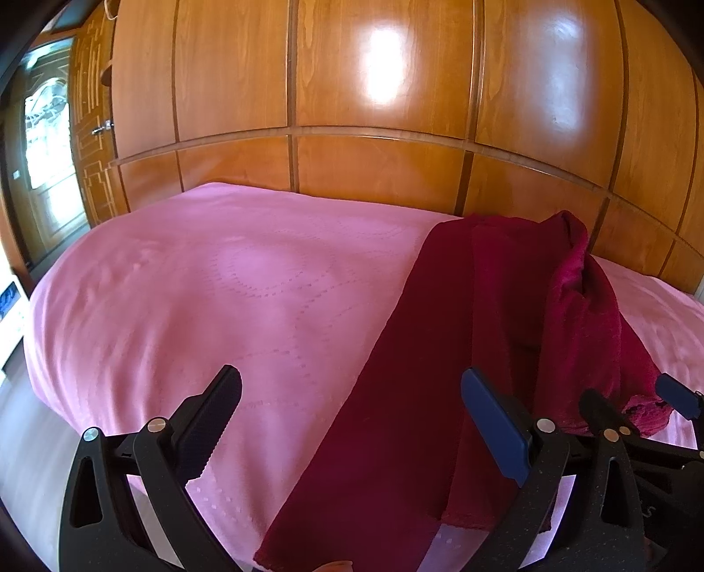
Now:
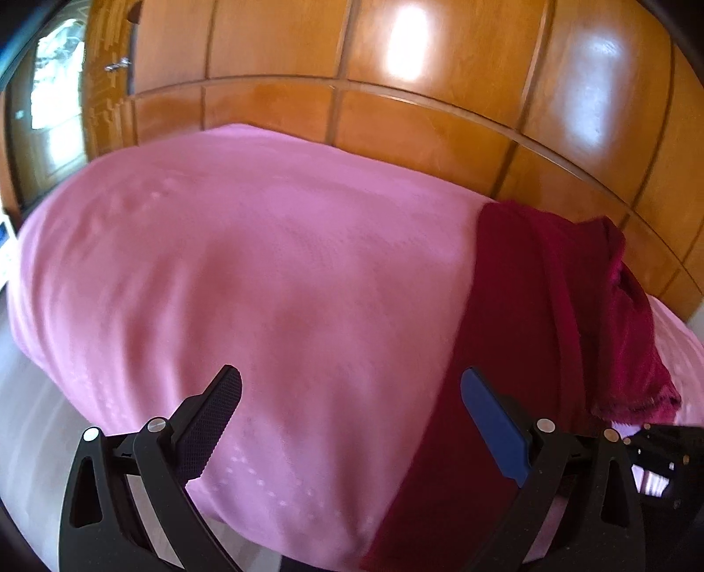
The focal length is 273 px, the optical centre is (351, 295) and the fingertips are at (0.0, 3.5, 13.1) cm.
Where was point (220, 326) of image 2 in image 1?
[175, 376]
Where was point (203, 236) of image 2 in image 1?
[168, 302]
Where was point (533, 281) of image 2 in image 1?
[463, 301]
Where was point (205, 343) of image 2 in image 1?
[164, 390]
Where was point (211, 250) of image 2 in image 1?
[173, 314]
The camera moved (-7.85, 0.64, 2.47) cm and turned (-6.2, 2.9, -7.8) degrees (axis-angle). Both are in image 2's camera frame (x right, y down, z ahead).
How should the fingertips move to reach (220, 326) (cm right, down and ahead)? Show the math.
In image 1: (175, 376)
Lens distortion: too large to triangulate
Estimated depth: about 15.8 cm
Right of the camera: about -8.3 cm
Down from the camera: about 2.0 cm
From the fingertips = (right, down, depth) - fingertips = (-8.3, 2.0, 15.8) - (0.0, 3.5, 13.1) = (-8.3, -1.5, 2.7) cm
Between the fingers? no
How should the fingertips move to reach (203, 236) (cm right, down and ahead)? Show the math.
In image 1: (168, 302)
Lens distortion: too large to triangulate
Estimated depth: about 21.2 cm
Right of the camera: about -13.0 cm
Down from the camera: about -5.2 cm
From the fingertips = (right, down, depth) - fingertips = (-13.0, -5.2, 21.2) - (0.0, 3.5, 13.1) = (-13.0, -8.7, 8.1) cm
Between the fingers? no
